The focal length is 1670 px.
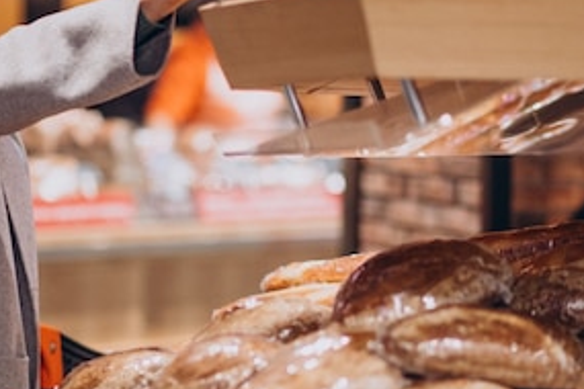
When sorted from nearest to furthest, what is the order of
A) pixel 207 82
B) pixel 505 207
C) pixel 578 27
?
pixel 578 27 → pixel 505 207 → pixel 207 82

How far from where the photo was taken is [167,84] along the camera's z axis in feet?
26.7

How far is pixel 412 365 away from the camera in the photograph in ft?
6.38

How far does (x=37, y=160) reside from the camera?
571cm

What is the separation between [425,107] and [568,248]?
56 centimetres

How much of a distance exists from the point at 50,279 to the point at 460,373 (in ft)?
11.8

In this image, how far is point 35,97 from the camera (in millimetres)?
2463

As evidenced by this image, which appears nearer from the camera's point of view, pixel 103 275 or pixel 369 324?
pixel 369 324

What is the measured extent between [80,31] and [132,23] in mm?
82

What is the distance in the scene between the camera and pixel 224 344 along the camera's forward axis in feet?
6.81

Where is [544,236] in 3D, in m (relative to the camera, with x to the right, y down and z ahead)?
(0.38, 0.06, 2.49)

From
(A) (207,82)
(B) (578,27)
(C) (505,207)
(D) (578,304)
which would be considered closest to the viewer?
(B) (578,27)

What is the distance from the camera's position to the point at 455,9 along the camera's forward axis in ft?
5.79

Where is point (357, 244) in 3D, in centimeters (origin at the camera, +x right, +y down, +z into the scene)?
(24, 18, 606)

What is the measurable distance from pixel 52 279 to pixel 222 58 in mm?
3515

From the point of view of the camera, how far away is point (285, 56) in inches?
75.2

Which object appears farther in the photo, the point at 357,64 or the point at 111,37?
the point at 111,37

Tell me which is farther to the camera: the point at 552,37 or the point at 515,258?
the point at 515,258

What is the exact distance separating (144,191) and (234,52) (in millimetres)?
3774

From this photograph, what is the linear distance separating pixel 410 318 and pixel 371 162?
4.13 meters

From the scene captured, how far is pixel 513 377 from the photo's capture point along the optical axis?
1972 mm

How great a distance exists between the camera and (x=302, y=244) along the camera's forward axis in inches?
237

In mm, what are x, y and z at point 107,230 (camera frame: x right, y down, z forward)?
(-615, 119, 5546)
